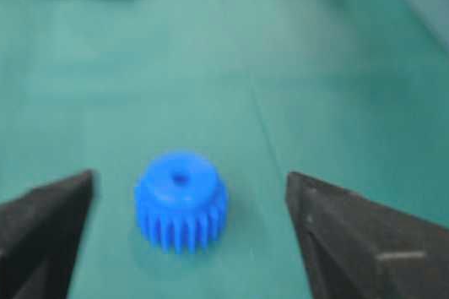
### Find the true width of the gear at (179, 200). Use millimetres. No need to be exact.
62 millimetres

